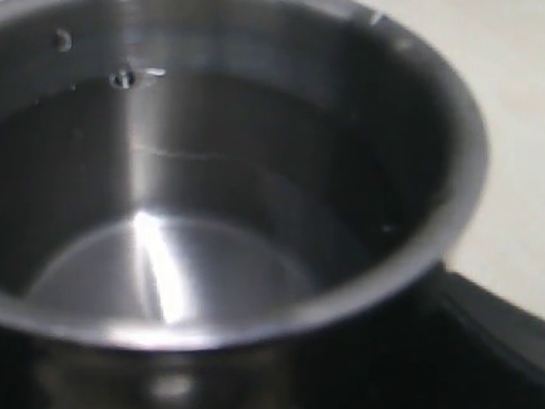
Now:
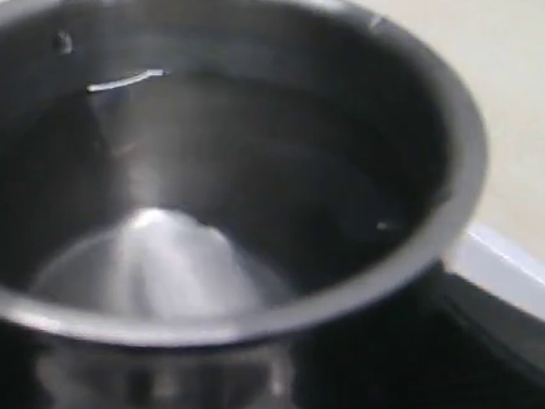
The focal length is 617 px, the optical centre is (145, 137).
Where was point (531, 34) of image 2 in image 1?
out of view
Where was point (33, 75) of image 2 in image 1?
moved
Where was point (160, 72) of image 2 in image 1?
moved
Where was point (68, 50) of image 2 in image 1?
moved
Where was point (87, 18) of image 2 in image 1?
moved
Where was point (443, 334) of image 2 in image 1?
on the gripper
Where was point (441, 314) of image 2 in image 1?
on the gripper
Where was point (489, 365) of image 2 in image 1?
on the gripper
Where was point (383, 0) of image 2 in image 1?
out of view
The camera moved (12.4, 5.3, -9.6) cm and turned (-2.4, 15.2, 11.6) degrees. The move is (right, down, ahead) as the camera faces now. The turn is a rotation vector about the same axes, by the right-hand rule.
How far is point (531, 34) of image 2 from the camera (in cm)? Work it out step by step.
Same point in image 1: out of view, so can't triangulate
Depth ≈ 28.7 cm
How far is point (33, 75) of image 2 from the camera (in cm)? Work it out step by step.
Same point in image 1: it moved, so can't triangulate
Depth ≈ 12.5 cm
